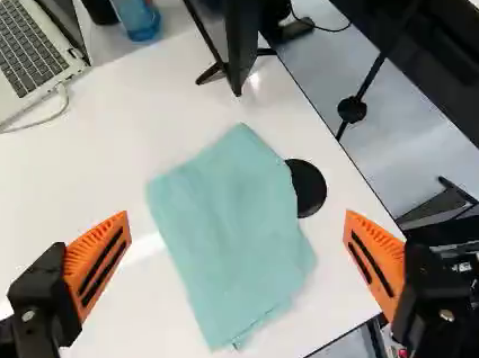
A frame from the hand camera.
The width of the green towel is 17.9cm.
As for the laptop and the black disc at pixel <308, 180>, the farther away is the laptop.
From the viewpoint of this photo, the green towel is 37.9cm away.
